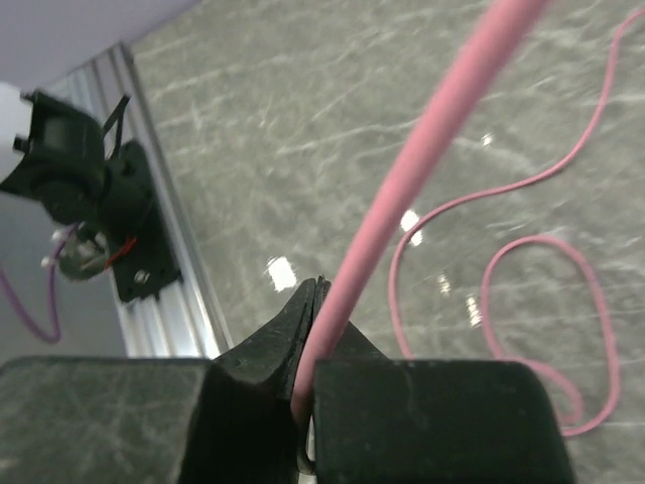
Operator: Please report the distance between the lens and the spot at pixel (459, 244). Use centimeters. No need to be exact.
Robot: 34 cm
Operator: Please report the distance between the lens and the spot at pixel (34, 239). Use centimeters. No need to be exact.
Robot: 47 cm
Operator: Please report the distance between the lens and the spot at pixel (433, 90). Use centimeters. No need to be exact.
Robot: 40 cm
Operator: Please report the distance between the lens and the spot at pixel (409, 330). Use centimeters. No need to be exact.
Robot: 32 cm
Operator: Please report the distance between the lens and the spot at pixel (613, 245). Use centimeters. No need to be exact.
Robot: 31 cm
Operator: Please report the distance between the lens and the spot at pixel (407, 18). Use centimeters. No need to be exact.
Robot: 44 cm
